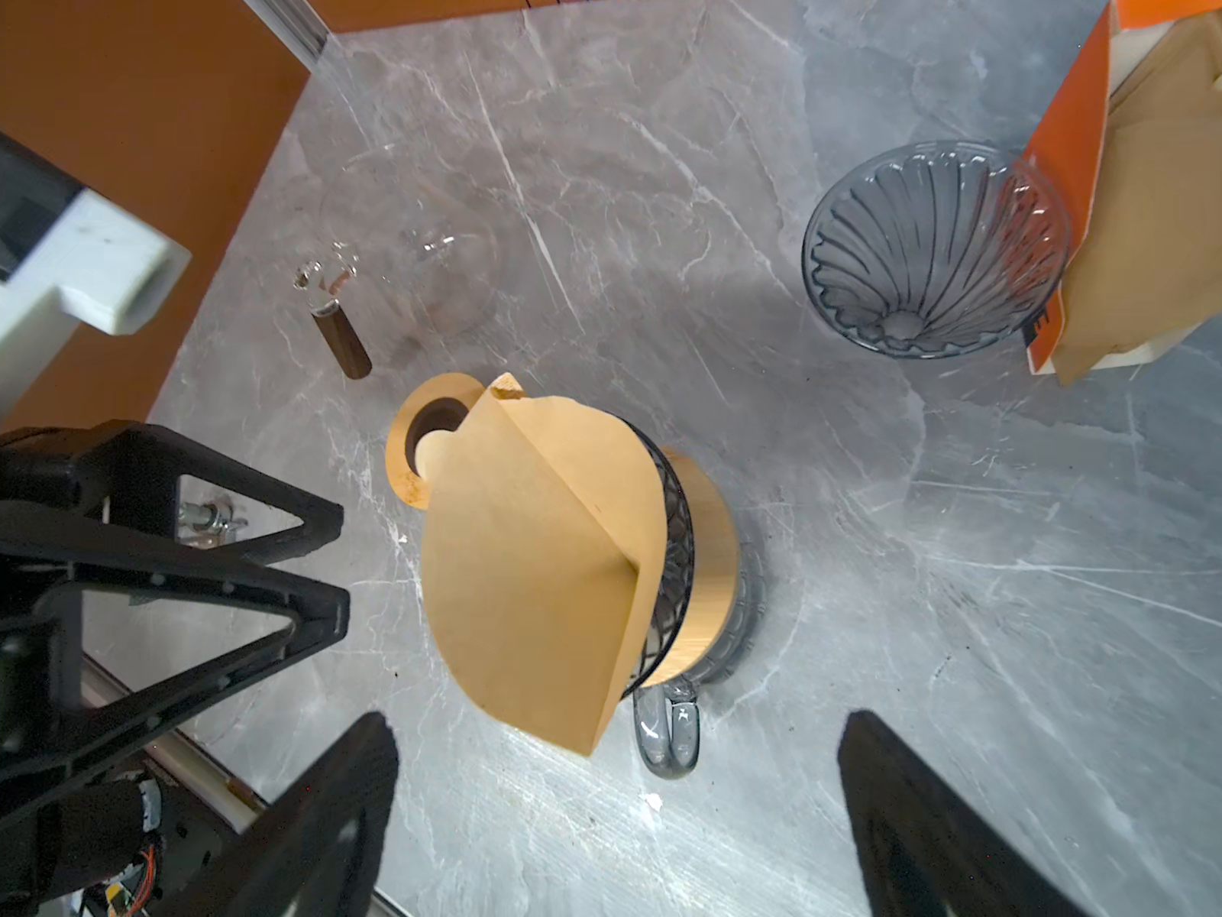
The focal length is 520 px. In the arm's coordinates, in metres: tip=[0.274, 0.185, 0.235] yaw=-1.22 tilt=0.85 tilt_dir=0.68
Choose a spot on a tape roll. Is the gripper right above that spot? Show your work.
Tape roll: pixel (435, 409)
Spot straight below the gripper: (755, 662)
Gap right in the image: about -0.221 m
Gap up in the image: about 0.167 m
Image right, in the arm's axes = (cos(yaw), sin(yaw)) = (cos(-1.22), sin(-1.22)) = (0.344, -0.939)
Image up, in the arm's axes = (-sin(yaw), cos(yaw)) = (0.939, 0.344)
Move = gap right * image right + gap up * image up = -0.221 * (0.344, -0.939) + 0.167 * (0.939, 0.344) = (0.081, 0.265) m
Target = tip + move = (0.274, 0.185) + (0.081, 0.265) = (0.355, 0.450) m
Distance to move = sqrt(0.081^2 + 0.265^2) = 0.277 m
Lined up (within 0.02 m)? 0.277 >= 0.02, so no
